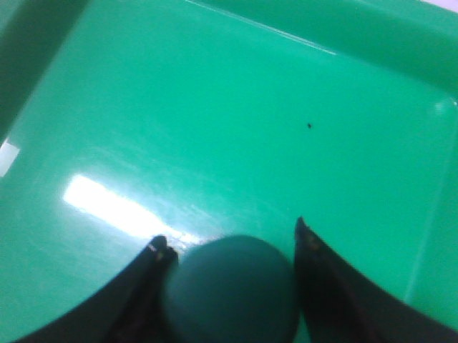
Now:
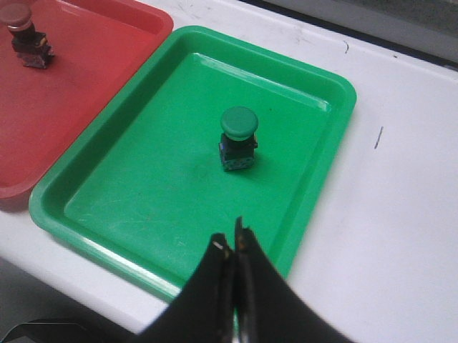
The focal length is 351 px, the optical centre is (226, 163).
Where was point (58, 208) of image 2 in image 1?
out of view
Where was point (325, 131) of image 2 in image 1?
[447, 191]
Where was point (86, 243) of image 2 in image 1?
out of view
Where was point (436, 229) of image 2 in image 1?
out of view
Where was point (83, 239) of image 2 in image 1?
out of view
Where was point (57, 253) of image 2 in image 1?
out of view
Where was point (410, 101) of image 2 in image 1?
out of view
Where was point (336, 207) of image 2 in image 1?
out of view
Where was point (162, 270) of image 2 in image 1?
out of view
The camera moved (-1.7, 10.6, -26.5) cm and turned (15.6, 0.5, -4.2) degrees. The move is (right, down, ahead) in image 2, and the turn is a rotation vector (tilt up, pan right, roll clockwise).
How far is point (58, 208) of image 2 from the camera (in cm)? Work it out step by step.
Match in image 1: out of view, so can't triangulate
Depth by eye ≈ 36.3 cm
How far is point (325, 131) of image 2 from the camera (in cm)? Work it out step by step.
Match in image 1: (447, 191)
Lens distortion: small
Corrected for the turn = (447, 191) rotated by (-15.6, -0.5, 4.2) degrees = (451, 309)
Parallax in y = 309 - 131 = 178 px
Pixels from centre = 309 - 163 = 146 px
Depth = (focal length * move down - pixels from centre * move ahead) / parallax = (351 * 10.6 - 146 * (-26.5)) / 178 = (3720.6 - (-3869)) / 178 = 7589.6 / 178 = 42.6 cm
